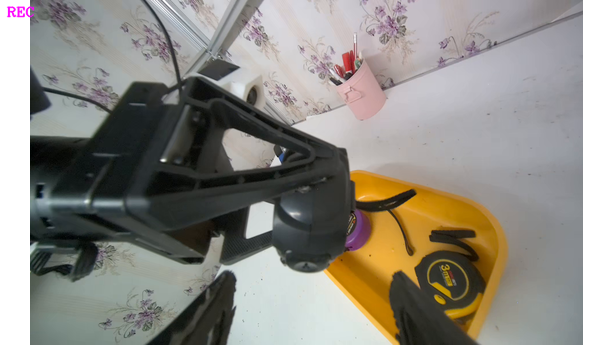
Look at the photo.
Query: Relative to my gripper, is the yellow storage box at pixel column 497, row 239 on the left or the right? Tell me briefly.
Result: Right, I think.
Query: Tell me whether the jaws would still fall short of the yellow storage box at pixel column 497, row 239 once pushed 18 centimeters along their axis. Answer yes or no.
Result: No.
